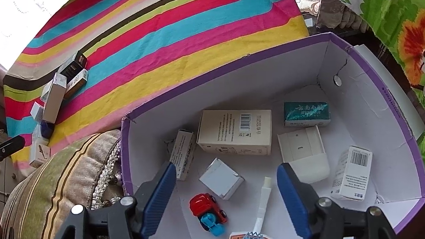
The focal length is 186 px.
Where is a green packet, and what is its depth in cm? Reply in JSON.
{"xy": [307, 113], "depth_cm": 25.0}
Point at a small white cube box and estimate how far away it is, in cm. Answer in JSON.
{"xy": [220, 181], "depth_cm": 23.0}
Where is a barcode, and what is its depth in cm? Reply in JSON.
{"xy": [245, 121], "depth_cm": 24.1}
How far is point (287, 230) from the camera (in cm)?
21.0
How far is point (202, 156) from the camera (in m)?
0.277
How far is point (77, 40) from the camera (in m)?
0.433
